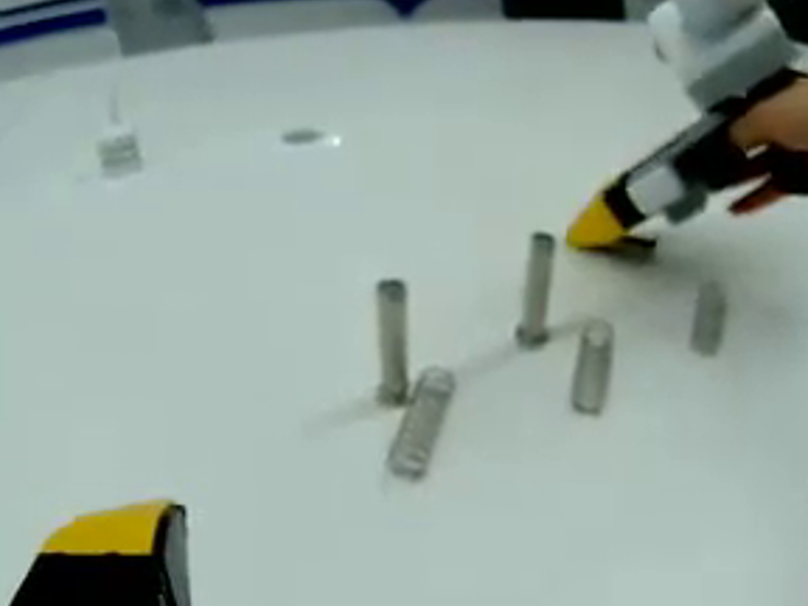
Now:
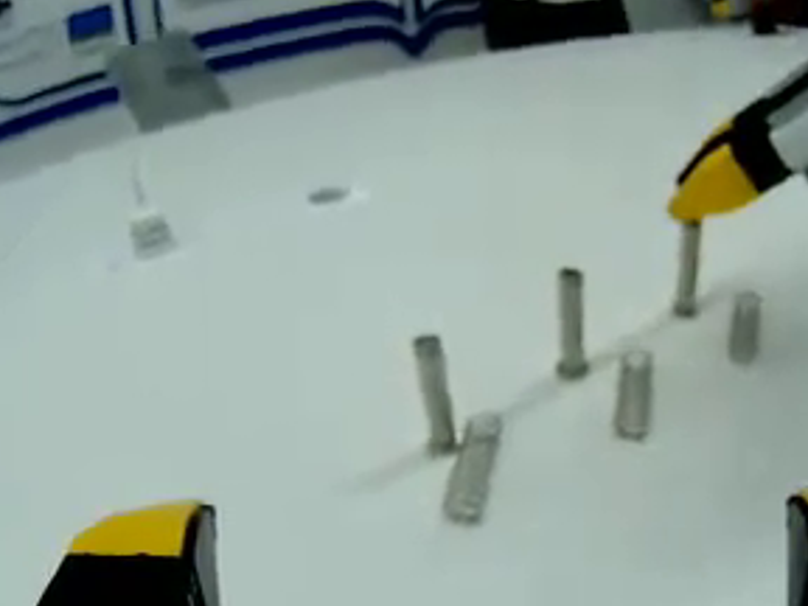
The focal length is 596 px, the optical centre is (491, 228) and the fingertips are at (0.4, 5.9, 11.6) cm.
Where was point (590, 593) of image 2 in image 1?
[534, 563]
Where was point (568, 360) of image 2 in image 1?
[528, 326]
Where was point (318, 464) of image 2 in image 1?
[267, 402]
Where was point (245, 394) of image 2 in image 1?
[199, 324]
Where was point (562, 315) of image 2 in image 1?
[530, 279]
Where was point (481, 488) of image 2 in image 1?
[428, 444]
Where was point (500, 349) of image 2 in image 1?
[462, 305]
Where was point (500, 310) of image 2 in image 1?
[467, 263]
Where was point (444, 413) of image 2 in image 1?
[399, 363]
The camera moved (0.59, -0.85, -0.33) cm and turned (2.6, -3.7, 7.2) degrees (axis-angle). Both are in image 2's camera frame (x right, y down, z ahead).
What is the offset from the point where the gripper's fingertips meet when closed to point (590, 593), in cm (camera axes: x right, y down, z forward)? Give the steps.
In image 1: (534, 563)
Lens distortion: too large to triangulate
Estimated depth: about 18.0 cm
Right of the camera: about 3.5 cm
Down from the camera: about 12.9 cm
From the fingertips = (right, down, depth) - fingertips = (3.5, 12.9, 18.0) - (0.4, 5.9, 11.6) = (3.1, 7.0, 6.4) cm
Between the fingers? no
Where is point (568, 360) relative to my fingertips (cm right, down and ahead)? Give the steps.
In image 1: (528, 326)
Lens distortion: small
Without the rotation = (528, 326) rotated by (-2.6, 3.7, -7.2) degrees = (581, 347)
Shift in x = 581 - 568 = 13 px
Pixels from centre = 581 - 491 = 90 px
Depth = (focal length * move right - pixels from centre * move ahead) / shift = (596 * 0.59 - 90 * (-0.33)) / 13 = (351.64 - (-29.7)) / 13 = 381.34 / 13 = 29.3 cm
Right of the camera: about 3.9 cm
Down from the camera: about 6.7 cm
From the fingertips = (right, down, depth) - fingertips = (3.9, 6.7, 29.3) - (0.4, 5.9, 11.6) = (3.5, 0.8, 17.7) cm
Between the fingers? no
